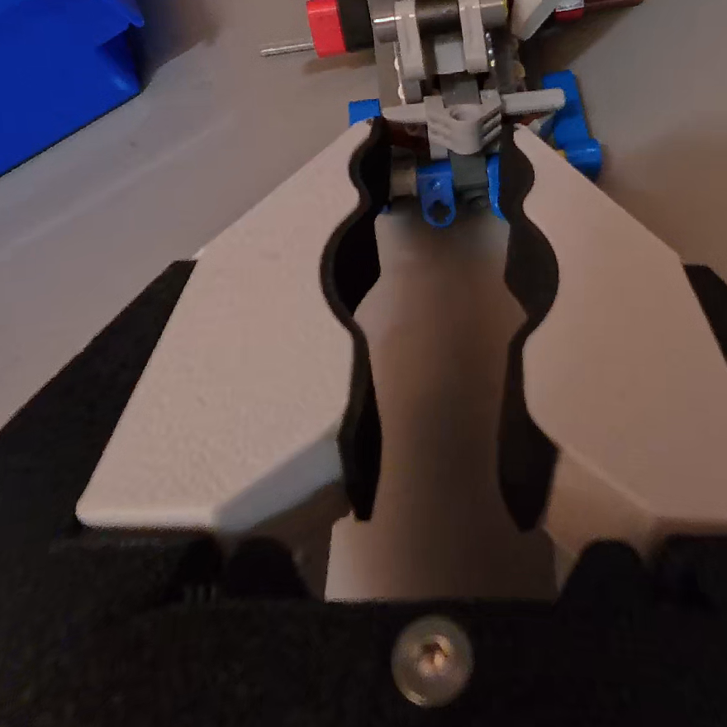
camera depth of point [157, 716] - 6cm
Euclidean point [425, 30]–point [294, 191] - 4cm
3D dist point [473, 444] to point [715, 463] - 9cm
